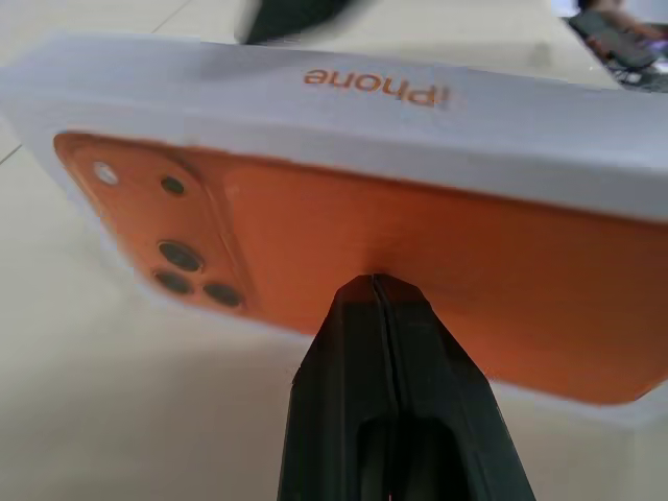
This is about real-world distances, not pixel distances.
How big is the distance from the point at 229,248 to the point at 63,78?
53 millimetres

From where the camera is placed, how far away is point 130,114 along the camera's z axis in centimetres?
8.6

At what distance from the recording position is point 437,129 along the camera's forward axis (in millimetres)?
70

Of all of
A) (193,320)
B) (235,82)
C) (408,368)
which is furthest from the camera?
(193,320)

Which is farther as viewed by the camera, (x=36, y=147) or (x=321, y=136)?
(x=36, y=147)

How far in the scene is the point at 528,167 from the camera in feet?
0.216

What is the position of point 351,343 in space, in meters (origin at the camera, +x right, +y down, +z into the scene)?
(0.003, 0.015, 0.066)

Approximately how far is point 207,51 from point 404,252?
2.49 inches

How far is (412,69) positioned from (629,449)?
108 mm

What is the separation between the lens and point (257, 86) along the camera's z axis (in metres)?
0.083

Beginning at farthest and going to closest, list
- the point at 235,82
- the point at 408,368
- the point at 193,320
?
1. the point at 193,320
2. the point at 235,82
3. the point at 408,368

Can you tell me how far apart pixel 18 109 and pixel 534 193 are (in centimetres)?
11.3

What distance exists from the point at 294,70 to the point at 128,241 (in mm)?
71

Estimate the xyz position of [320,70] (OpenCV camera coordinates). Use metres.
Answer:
(-0.003, -0.037, 0.084)

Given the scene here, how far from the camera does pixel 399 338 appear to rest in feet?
0.218

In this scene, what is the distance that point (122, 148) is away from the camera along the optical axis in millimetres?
93

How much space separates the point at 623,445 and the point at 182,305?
13.4 cm

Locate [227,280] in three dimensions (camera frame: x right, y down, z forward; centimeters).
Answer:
(-3.1, 0.8, 11.8)

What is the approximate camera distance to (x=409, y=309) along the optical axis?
0.072m

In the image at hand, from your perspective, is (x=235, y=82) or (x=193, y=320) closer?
(x=235, y=82)

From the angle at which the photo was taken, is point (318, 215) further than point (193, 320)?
No

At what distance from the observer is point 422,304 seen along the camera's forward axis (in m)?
0.074

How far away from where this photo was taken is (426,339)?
66 millimetres
